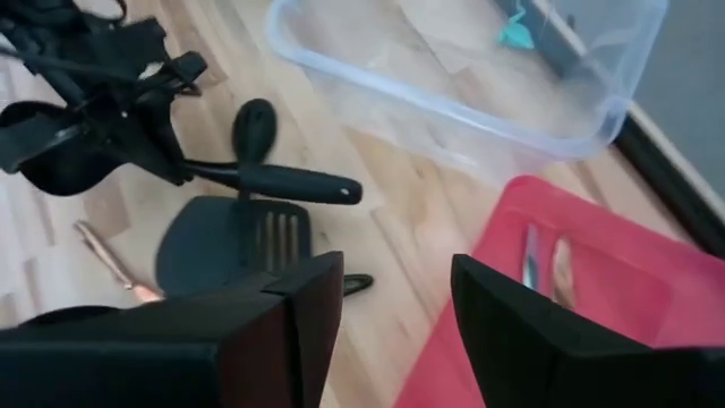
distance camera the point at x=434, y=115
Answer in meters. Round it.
0.25 meters
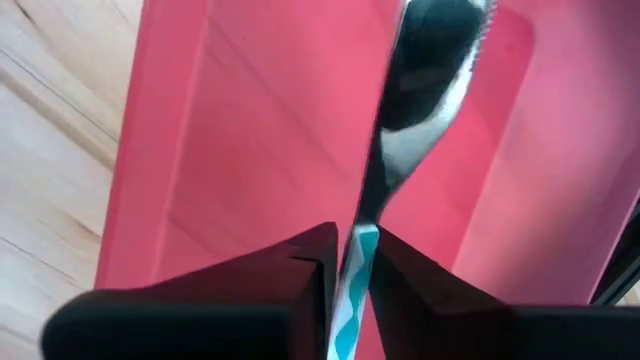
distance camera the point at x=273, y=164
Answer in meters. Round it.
0.15 meters
